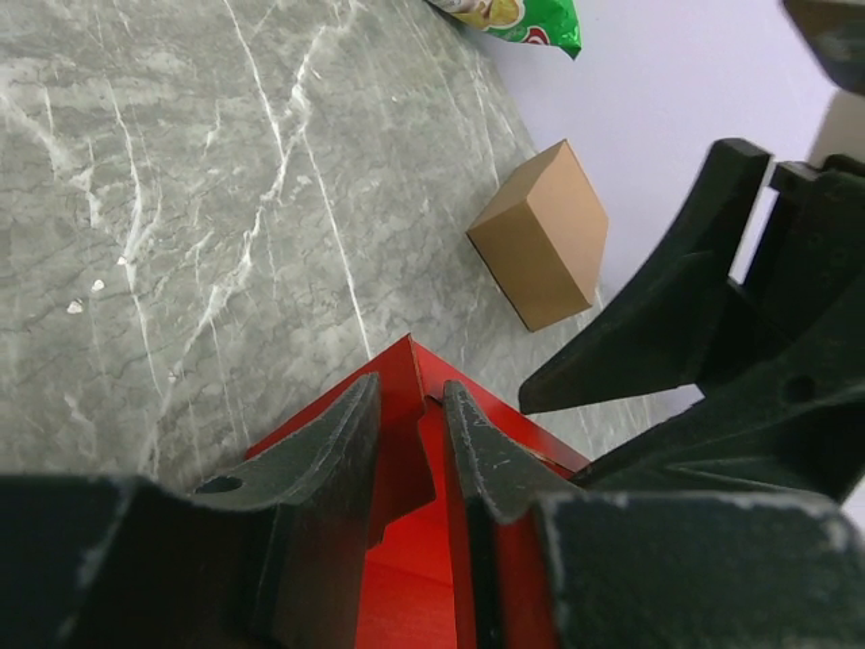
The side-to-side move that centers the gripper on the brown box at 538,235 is 8 cm right.
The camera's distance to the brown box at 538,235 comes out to 36 cm.
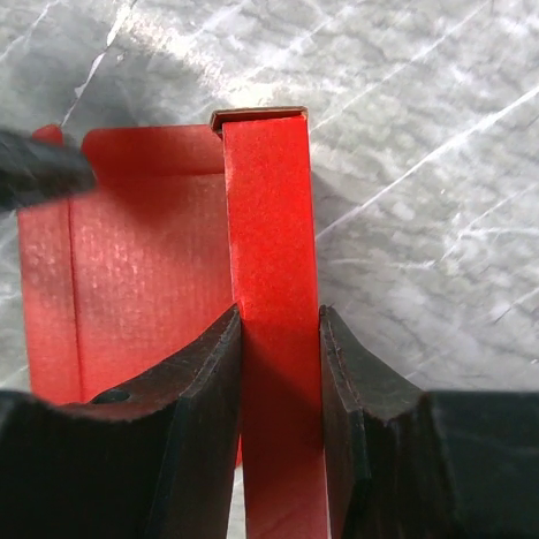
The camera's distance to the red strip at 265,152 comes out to 12 cm.
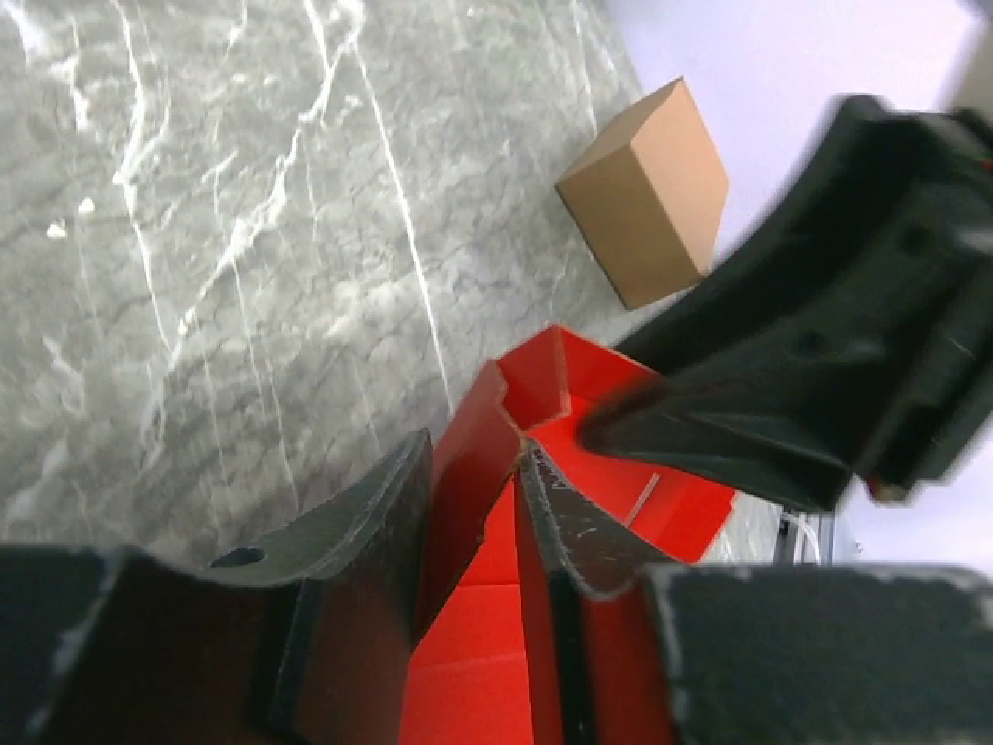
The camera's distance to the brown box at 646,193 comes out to 34 cm.
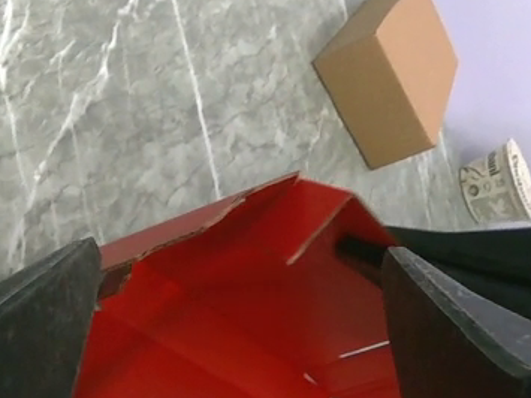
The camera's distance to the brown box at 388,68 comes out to 39 cm.
